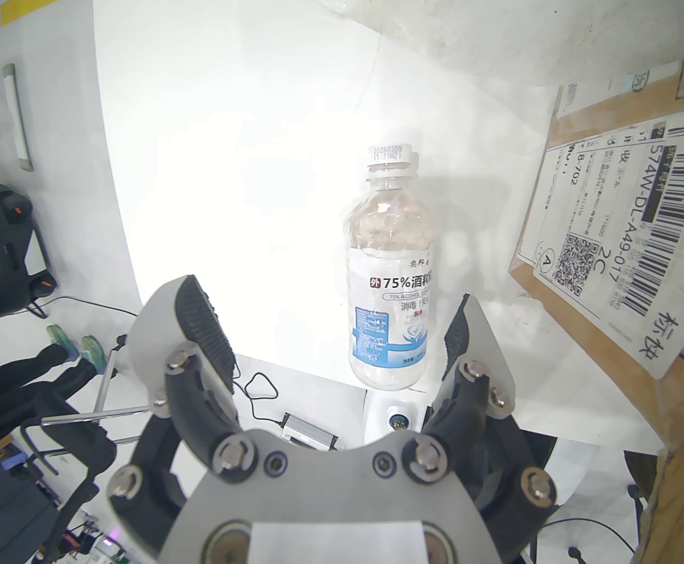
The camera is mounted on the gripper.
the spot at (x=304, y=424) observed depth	118.8 cm
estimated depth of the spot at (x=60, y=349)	149.6 cm
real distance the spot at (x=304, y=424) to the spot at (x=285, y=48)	131.1 cm
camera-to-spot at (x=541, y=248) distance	15.6 cm
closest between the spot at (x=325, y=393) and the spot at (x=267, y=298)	the spot at (x=267, y=298)
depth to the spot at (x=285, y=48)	18.4 cm
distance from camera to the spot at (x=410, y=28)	16.0 cm
